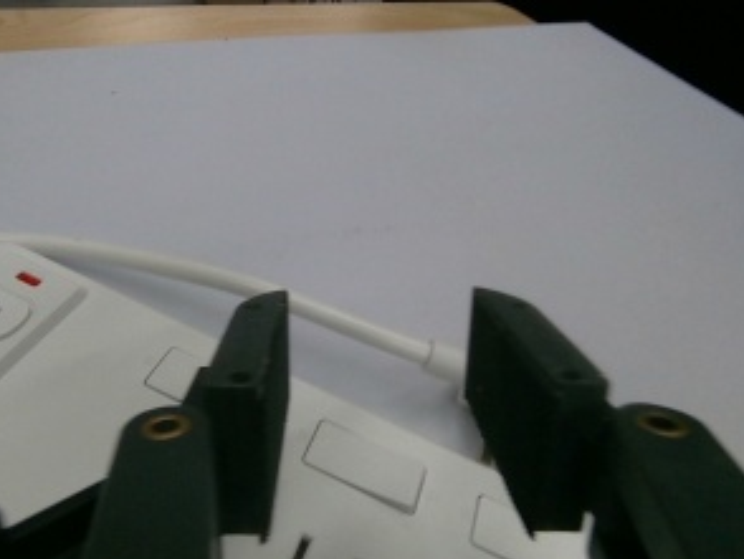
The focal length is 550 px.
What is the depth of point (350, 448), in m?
0.14
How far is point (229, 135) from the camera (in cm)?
26.5
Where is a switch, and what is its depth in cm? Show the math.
Location: (378, 471)
Edge pixels: (315, 438), (419, 491)
Apparent size = sqrt((419 - 315)^2 + (491 - 438)^2) = 117 px
Real size: about 2.8 cm
Distance = focal length * real size / apparent size = 550 * 2.8 / 117 = 13.2 cm
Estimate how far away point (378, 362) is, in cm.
19.1
